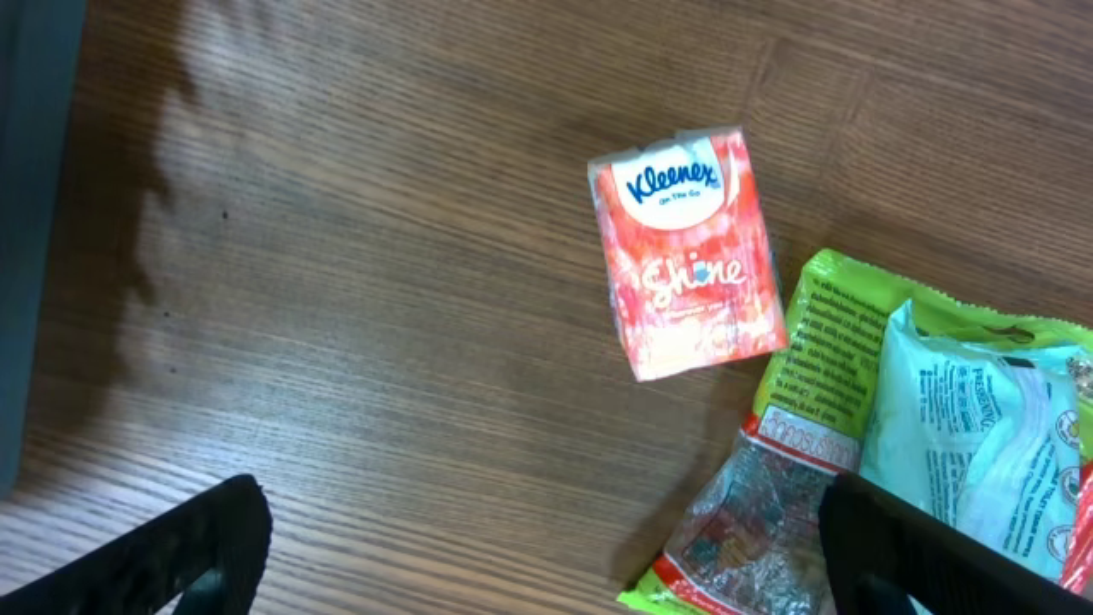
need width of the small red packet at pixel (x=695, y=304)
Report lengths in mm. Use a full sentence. To fit around the small red packet at pixel (x=695, y=304), the fingers should spread 51 millimetres.
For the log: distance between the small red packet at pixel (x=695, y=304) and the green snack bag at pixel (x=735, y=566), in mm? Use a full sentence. The 3D distance between the small red packet at pixel (x=695, y=304) and the green snack bag at pixel (x=735, y=566) comes to 111 millimetres.
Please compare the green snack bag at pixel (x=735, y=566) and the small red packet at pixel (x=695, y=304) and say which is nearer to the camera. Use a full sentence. The green snack bag at pixel (x=735, y=566) and the small red packet at pixel (x=695, y=304) differ in depth, and the closer of them is the small red packet.
